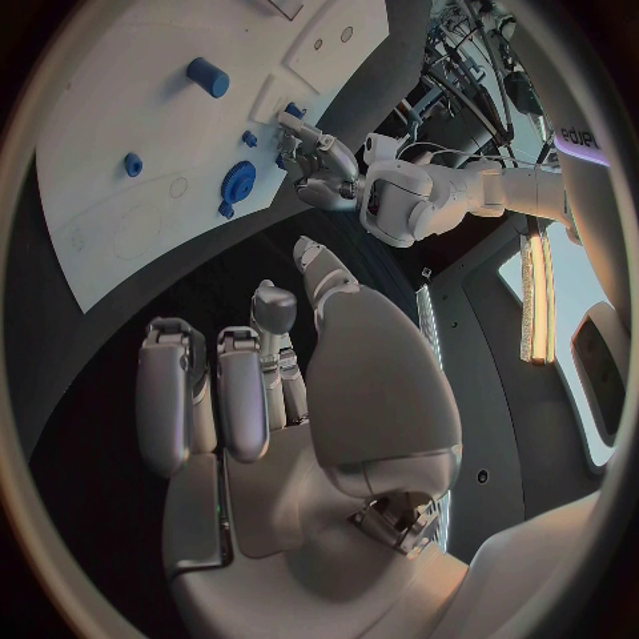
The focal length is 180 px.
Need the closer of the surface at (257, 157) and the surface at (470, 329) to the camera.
The surface at (257, 157).

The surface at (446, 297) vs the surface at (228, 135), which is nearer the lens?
The surface at (228, 135).

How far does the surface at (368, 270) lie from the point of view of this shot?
66.8 in.

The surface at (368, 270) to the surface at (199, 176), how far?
66.5 in.

